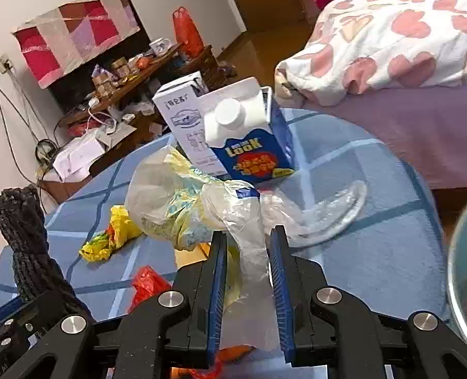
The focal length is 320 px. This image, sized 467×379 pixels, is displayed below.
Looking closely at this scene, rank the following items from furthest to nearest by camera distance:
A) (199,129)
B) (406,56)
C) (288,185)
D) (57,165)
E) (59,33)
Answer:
(59,33)
(57,165)
(406,56)
(199,129)
(288,185)

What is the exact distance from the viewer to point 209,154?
393 millimetres

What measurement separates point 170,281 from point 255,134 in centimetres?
17.2

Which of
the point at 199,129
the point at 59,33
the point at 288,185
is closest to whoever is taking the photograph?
the point at 288,185

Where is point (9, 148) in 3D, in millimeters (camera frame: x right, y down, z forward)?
(-1145, -179, 1325)

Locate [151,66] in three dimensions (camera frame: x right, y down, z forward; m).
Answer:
(-0.470, -0.690, 1.665)

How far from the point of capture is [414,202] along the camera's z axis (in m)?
0.24

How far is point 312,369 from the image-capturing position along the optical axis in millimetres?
178

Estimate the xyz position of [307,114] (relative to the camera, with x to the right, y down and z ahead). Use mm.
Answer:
(101, -101, 419)

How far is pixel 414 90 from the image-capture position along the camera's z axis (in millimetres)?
617

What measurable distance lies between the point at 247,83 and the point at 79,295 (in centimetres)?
31.3

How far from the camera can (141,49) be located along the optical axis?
1957mm

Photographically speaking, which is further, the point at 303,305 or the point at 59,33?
the point at 59,33

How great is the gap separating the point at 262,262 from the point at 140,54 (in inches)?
78.19

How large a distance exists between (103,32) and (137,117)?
2.210ft

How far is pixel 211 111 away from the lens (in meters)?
0.33

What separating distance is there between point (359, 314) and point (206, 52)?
7.485ft

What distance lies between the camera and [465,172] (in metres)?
0.67

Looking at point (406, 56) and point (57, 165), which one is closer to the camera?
point (406, 56)

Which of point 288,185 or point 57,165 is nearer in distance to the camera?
point 288,185

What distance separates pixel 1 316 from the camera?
0.17m

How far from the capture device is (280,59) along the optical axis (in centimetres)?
266.8

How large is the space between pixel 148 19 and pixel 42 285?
261.9cm
